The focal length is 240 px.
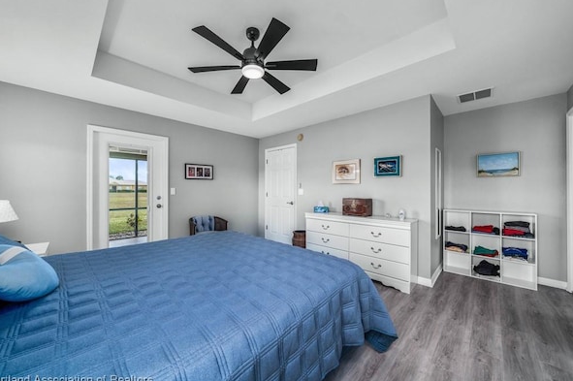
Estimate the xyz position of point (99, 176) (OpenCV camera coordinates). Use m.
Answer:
(-2.62, -0.19, 3.29)

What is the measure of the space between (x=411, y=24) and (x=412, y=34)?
0.14 metres

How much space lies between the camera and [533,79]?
2520 millimetres

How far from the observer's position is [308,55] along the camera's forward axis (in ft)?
8.46

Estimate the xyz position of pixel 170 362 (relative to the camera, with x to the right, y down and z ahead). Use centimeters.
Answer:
(-39, 57, 79)

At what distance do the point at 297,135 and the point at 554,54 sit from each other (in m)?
3.34

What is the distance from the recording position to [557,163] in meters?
2.91

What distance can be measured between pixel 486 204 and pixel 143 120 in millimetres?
5291

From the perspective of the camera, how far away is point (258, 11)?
1.93m

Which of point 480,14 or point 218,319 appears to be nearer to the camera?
point 218,319

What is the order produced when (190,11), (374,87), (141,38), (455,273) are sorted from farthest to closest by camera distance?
(455,273) > (374,87) > (141,38) > (190,11)

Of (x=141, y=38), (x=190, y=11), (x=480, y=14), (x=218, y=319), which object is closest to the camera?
(x=218, y=319)

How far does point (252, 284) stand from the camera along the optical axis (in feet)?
4.55

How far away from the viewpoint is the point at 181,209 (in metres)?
4.10

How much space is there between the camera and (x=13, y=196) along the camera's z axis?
2.70 m

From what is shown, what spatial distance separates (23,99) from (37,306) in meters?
3.02

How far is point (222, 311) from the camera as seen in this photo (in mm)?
1085

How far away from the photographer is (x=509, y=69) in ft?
7.65

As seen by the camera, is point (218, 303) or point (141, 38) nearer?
point (218, 303)

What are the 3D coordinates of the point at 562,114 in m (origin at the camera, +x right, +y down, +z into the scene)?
(3.41, -0.94, 2.87)

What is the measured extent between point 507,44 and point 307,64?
1675 millimetres

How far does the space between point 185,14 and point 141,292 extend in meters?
2.18

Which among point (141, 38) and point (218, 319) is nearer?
point (218, 319)
